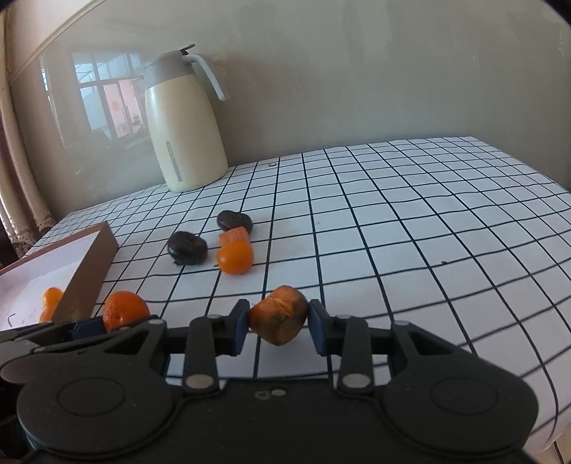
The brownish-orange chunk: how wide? approx. 3.1 cm
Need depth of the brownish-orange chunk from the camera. approx. 13.0 cm
